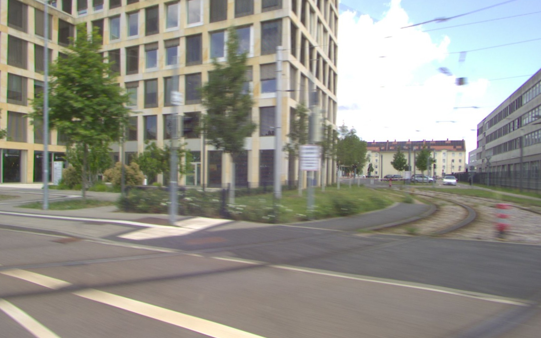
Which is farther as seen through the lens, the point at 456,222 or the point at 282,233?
the point at 456,222

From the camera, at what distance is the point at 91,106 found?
14.7 m

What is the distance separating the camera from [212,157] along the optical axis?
33429mm

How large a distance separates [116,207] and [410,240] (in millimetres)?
10022

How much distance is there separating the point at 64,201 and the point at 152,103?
75.1 ft

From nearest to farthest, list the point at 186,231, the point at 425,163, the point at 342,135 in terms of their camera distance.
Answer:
the point at 186,231 → the point at 342,135 → the point at 425,163

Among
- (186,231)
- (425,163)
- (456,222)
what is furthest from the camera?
(425,163)

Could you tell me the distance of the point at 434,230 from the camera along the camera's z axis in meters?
9.98

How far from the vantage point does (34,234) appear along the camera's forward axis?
23.8 ft

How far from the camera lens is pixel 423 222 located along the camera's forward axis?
1183 centimetres

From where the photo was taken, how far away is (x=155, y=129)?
36451 mm

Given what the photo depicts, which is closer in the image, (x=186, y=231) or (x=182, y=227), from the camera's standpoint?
(x=186, y=231)

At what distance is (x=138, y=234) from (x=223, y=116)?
19.0ft

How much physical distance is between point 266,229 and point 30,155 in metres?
37.6

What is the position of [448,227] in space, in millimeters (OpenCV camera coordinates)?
(5308, 1676, 10667)

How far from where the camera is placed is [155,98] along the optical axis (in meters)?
36.4

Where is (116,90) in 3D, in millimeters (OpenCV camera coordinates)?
(-7179, -3517, 15878)

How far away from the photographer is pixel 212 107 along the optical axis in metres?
12.7

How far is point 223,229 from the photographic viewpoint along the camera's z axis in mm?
8340

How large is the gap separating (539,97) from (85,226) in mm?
70082

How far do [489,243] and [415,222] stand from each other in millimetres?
3544

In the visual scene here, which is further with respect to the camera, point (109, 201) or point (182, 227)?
point (109, 201)

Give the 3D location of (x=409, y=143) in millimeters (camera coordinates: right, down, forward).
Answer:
(21598, -3753, 55124)
